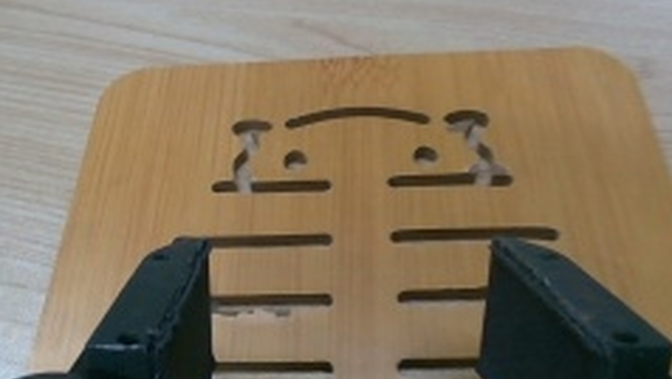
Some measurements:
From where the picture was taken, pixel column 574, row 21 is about 182 mm away.
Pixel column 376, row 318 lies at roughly 128 mm from the camera.
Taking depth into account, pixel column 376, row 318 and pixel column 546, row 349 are 52 mm apart.
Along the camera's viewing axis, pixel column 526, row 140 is 154 mm out.
